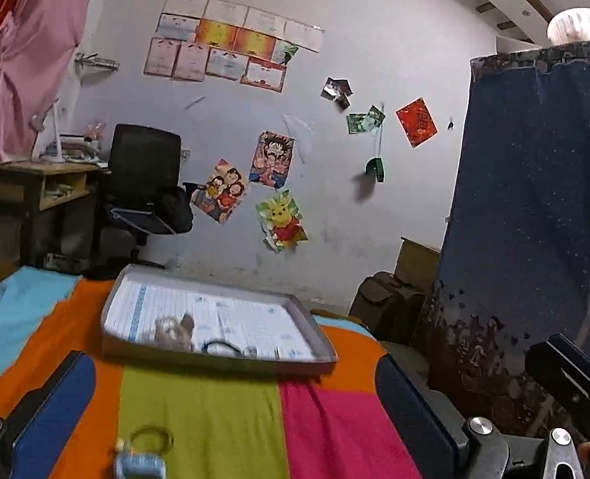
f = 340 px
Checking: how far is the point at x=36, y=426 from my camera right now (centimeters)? 5.6 centimeters or so.
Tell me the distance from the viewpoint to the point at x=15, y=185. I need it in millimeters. It's roughly 849 millimeters from the lens.
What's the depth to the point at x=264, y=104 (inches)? The point at x=264, y=104 sits about 86.3 inches away.
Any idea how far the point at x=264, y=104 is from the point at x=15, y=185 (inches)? ~67.2 inches
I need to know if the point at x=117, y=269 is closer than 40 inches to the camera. No.
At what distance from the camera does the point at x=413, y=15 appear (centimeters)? Somewhere near 238.0 centimeters.
